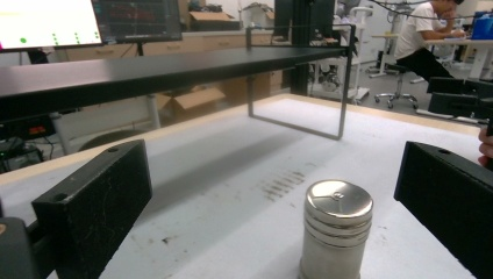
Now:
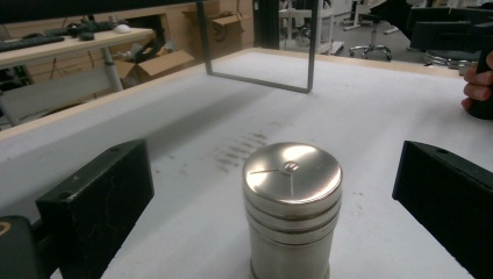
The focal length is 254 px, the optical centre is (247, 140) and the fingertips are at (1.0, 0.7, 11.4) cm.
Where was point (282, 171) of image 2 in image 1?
[333, 197]
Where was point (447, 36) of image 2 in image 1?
[458, 106]
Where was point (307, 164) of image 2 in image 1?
[349, 194]
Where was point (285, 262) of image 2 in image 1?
[330, 260]
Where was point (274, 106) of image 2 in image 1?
[309, 149]
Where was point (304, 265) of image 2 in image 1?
[343, 264]
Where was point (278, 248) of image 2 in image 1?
[326, 248]
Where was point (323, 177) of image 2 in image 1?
[361, 203]
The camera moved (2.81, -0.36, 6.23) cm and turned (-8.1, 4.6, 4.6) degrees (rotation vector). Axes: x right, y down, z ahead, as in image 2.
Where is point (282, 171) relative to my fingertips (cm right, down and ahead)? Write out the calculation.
In image 1: (333, 197)
Lens distortion: small
Corrected for the turn = (333, 197) rotated by (8.1, -4.6, -4.6) degrees = (312, 153)
Parallax in x = 312 − 282 = 30 px
Pixels from centre = 312 − 247 = 65 px
Depth = (focal length × move right − pixels from centre × move ahead) ÷ parallax = (254 × 2.81 − 65 × 6.23) ÷ 30 = (713.74 − 404.95) ÷ 30 = 308.79 ÷ 30 = 10.3 cm
Right of the camera = (x − centre x) × depth ÷ focal length = (282 − 247) × 10.3 ÷ 254 = 1.4 cm
Down from the camera = (y − centre y) × depth ÷ focal length = (171 − 140) × 10.3 ÷ 254 = 1.3 cm
Offset = (right, down, depth) − fingertips = (1.4, 1.3, 10.3) − (1.0, 0.7, 11.4) = (0.4, 0.6, -1.1) cm
Would the fingertips close on that exact spot? yes
